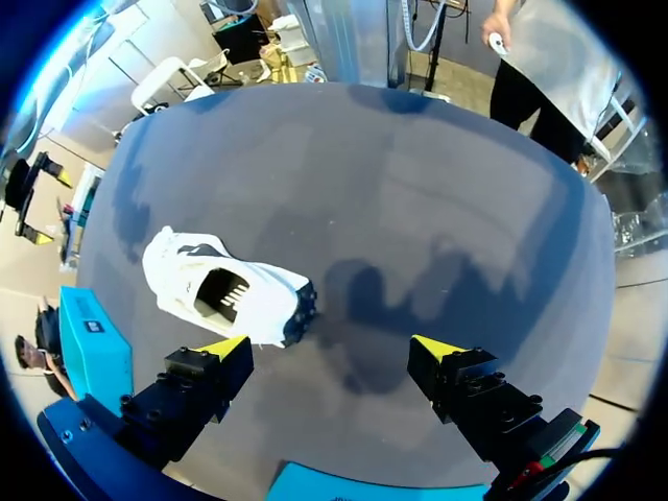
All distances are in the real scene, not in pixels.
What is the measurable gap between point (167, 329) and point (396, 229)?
0.402m

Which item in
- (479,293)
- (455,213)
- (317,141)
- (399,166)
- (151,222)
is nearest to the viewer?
(479,293)

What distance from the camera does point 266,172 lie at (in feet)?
1.005

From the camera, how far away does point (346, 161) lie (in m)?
0.288

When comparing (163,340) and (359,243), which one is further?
(163,340)

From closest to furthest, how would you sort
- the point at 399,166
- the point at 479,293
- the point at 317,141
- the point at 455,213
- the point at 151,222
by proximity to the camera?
the point at 479,293
the point at 455,213
the point at 399,166
the point at 317,141
the point at 151,222

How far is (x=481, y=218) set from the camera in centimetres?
24.3

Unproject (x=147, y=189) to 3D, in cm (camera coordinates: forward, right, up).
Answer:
(36.8, -43.4, 15.7)

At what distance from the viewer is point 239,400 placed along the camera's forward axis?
25.2cm

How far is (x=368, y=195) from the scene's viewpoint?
0.898 feet

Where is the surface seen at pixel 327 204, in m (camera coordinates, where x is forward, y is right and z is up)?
(0.281, -0.006, 0.067)

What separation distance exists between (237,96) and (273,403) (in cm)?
58.5

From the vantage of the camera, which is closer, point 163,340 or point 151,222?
point 163,340

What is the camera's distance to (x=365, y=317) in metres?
0.248

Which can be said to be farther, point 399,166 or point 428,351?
point 399,166

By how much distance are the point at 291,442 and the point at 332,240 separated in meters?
0.295

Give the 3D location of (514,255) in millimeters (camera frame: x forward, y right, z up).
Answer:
(226, 250, 1)

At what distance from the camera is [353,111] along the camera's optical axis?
30.4 cm

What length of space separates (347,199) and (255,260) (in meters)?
0.145

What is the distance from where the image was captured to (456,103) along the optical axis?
3.605 ft

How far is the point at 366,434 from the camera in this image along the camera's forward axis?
217 millimetres

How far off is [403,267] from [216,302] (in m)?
0.227

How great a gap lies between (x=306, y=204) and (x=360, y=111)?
0.611 feet
